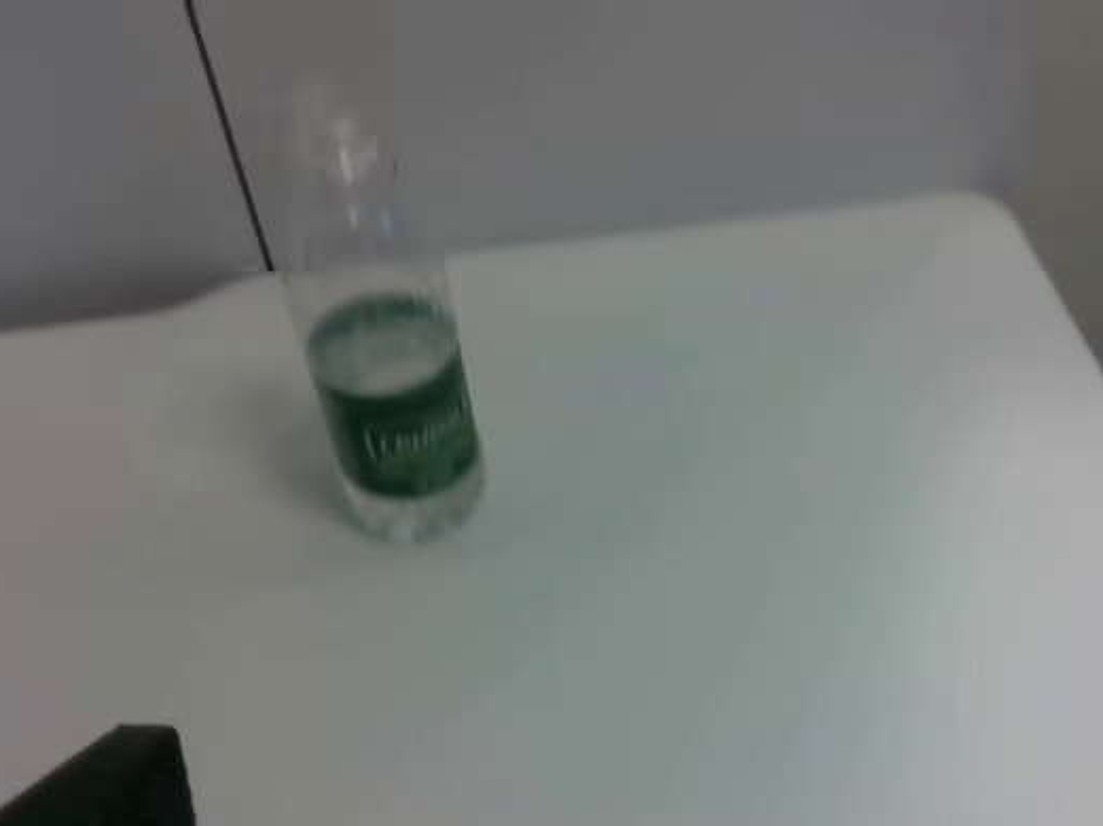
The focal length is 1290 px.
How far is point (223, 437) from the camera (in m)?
0.563
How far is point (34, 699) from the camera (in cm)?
45.3
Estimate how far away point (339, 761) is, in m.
0.442
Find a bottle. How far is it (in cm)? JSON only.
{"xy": [371, 308], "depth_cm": 46.4}
